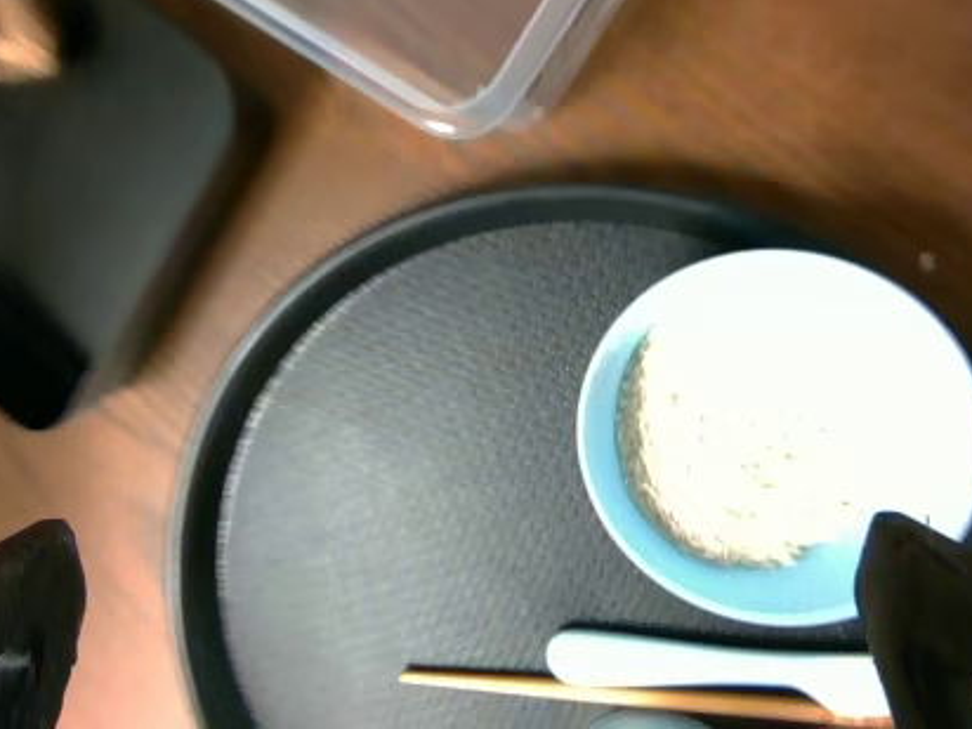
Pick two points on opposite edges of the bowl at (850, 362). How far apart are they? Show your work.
True size ≈ 12.7 cm
Edge pixels: (620, 546), (938, 318)
Size in the image = √((938 − 620)² + (546 − 318)²) = 391 px
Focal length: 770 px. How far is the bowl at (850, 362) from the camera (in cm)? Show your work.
Distance = focal length × true size ÷ size in the image = 770 × 12.7 ÷ 391 = 25.0 cm
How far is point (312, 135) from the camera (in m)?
0.328
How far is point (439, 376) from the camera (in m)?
0.319
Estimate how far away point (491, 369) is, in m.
0.313
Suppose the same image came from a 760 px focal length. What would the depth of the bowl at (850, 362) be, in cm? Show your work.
Distance = focal length × true size ÷ size in the image = 760 × 12.7 ÷ 391 = 24.7 cm
